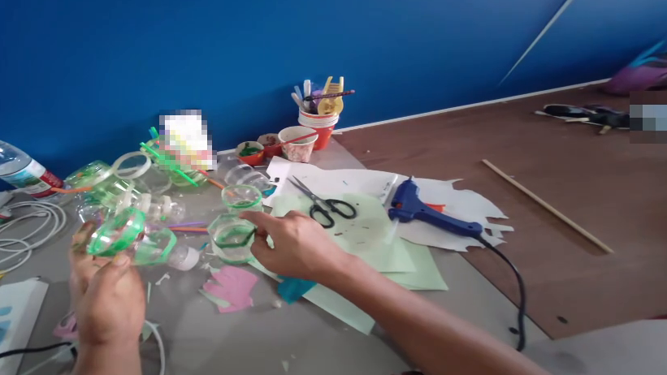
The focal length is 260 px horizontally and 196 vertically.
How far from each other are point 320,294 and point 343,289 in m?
0.10

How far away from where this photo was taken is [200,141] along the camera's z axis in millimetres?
410

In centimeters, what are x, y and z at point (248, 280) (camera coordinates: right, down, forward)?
(-11.2, 16.7, 34.7)

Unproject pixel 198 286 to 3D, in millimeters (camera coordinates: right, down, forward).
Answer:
(-177, 182, 327)

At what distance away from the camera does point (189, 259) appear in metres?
0.26

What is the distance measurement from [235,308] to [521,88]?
0.88m

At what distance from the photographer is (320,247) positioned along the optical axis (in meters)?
0.28

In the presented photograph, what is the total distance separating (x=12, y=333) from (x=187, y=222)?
26.8 cm

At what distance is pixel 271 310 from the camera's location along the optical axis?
329mm

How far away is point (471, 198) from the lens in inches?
20.20

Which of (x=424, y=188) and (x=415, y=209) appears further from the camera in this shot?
(x=424, y=188)

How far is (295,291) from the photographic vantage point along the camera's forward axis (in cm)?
35.2

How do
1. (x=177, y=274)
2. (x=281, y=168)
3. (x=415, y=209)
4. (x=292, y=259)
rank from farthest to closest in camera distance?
1. (x=281, y=168)
2. (x=415, y=209)
3. (x=177, y=274)
4. (x=292, y=259)

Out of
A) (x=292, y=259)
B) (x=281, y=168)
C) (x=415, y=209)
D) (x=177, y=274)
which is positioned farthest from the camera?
(x=281, y=168)

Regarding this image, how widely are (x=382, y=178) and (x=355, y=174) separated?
44 millimetres

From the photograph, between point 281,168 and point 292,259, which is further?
point 281,168

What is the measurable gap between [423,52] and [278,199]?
20.89 inches

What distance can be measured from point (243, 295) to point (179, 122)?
37.8 centimetres

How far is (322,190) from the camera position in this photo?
47.9 cm

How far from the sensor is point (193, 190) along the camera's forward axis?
17.42 inches

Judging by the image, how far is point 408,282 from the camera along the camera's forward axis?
38.9 cm

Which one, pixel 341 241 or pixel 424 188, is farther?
pixel 424 188

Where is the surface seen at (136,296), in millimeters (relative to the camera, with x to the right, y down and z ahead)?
(-189, 148, 220)
